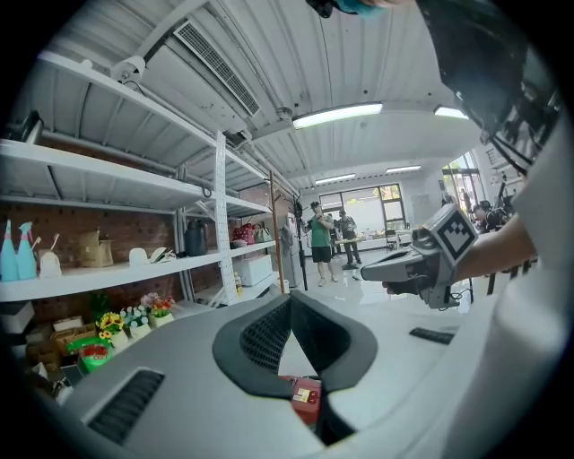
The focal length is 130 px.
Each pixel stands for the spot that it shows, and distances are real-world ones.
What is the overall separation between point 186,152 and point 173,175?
1.180ft

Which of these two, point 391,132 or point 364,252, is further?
point 364,252

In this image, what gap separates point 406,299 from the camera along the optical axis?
1373mm

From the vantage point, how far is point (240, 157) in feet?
6.73

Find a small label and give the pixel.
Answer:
(305, 394)

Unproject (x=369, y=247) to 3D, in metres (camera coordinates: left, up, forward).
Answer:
(-3.267, -0.759, 5.031)

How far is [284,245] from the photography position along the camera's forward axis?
119.5 cm

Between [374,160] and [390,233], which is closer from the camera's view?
[374,160]

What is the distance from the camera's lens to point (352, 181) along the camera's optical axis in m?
5.18

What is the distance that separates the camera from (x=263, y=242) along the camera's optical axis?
1.53 meters

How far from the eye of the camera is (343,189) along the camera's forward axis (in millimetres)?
5285

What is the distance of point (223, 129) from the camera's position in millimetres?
1416

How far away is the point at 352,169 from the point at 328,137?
199.5cm

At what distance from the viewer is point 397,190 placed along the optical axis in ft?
15.81

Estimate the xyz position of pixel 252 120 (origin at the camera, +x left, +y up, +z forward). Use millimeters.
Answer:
(588, 1697, 1714)

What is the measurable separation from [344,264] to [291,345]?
311.1 centimetres

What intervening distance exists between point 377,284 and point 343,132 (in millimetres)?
2960

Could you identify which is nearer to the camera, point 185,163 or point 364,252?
point 185,163
